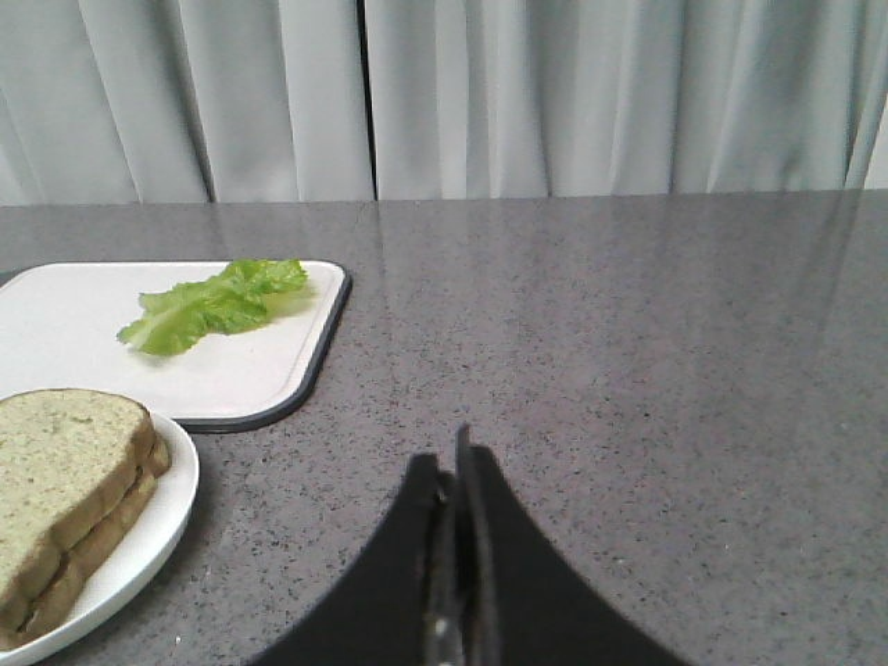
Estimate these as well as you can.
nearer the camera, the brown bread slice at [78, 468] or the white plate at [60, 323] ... the brown bread slice
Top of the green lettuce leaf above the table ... 3.1 centimetres
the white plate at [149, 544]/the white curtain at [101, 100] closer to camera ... the white plate
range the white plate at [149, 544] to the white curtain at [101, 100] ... 59.3 centimetres
